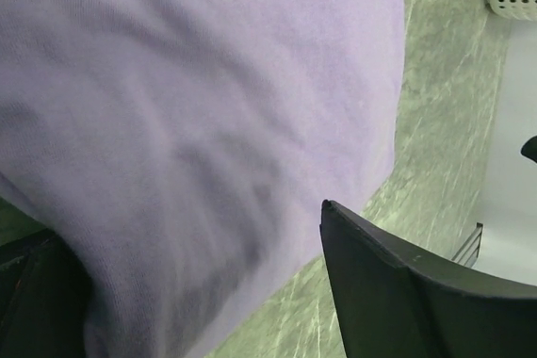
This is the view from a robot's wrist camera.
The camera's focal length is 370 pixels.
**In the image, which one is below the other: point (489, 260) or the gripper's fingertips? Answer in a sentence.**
Point (489, 260) appears below the gripper's fingertips in the image.

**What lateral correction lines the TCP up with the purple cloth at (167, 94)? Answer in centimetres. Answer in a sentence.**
The horizontal offset in the image from the tool tip to the purple cloth at (167, 94) is 1.9cm left.

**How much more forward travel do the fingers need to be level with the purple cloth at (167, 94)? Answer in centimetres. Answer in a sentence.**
Counting only the direction the gripper points, the purple cloth at (167, 94) is ahead of the jaw tips by 2.3cm.

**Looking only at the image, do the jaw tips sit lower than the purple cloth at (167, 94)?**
Yes.

